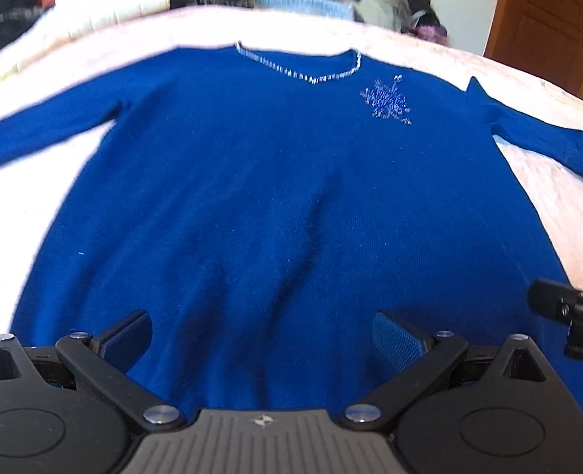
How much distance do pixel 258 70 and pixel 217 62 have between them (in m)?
0.054

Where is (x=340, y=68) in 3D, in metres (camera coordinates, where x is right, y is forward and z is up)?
(0.067, 0.398, 0.214)

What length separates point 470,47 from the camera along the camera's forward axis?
1.861m

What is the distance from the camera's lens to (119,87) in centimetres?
32.1

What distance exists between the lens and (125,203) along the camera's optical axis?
21.1 cm

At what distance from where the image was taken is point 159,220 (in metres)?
0.203

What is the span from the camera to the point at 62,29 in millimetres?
541

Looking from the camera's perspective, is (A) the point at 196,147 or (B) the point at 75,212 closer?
(B) the point at 75,212

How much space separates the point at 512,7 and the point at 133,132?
8.135ft

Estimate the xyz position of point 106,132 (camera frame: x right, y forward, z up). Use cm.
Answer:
(-16.8, 27.0, 9.5)

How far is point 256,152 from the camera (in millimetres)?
258

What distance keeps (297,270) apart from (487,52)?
8.182 ft

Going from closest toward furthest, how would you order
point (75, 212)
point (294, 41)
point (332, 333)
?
point (332, 333)
point (75, 212)
point (294, 41)

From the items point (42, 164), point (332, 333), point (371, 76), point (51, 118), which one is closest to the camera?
point (332, 333)

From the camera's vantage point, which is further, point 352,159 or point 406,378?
point 352,159

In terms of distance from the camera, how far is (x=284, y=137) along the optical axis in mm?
275

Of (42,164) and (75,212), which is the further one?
(42,164)

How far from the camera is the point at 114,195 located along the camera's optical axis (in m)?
0.215

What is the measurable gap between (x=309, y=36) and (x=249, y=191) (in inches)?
17.38

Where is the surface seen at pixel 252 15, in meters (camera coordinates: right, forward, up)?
(-0.075, 0.624, 0.476)

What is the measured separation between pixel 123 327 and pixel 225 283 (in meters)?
0.075

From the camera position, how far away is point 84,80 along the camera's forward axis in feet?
1.151

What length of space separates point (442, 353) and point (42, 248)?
0.222 m
